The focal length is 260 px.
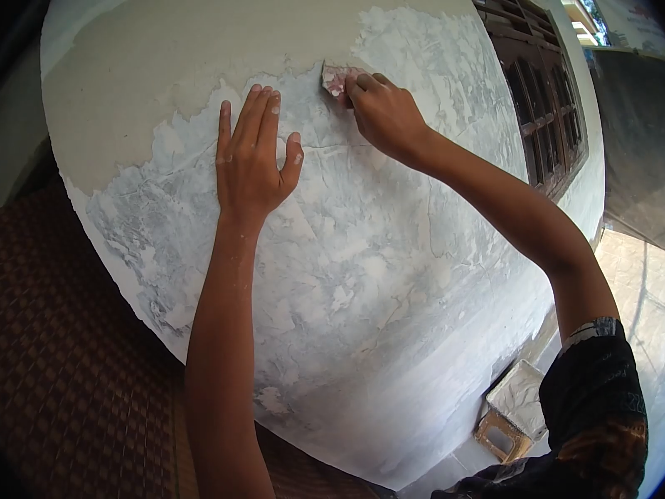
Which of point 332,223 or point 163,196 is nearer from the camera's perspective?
point 163,196

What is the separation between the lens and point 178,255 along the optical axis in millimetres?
291

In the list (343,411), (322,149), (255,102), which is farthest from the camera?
(343,411)

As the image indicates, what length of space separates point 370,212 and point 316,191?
93 mm

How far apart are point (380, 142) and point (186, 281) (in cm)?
30.5

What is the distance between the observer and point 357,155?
0.354 m

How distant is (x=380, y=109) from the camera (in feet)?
0.813

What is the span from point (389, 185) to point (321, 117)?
0.150 metres

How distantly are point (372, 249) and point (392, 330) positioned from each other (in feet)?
0.593

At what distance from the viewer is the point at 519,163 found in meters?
0.523

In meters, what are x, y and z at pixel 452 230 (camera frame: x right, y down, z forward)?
(0.238, -0.039, 0.468)

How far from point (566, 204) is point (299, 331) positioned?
1.168 meters

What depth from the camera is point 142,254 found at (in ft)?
0.881

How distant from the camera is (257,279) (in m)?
0.346

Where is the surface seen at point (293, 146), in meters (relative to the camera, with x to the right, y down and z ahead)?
(-0.043, -0.110, 0.256)

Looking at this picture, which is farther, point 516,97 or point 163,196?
point 516,97

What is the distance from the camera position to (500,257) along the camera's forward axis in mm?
572

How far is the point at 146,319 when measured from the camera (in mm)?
287

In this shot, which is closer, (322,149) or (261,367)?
(322,149)

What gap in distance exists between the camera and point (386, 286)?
0.437m

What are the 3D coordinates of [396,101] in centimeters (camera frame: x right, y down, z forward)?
(7.0, -16.7, 24.7)

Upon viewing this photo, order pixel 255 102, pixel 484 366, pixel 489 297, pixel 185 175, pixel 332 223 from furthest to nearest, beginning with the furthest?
1. pixel 484 366
2. pixel 489 297
3. pixel 332 223
4. pixel 185 175
5. pixel 255 102

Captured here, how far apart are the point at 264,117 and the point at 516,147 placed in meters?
0.633
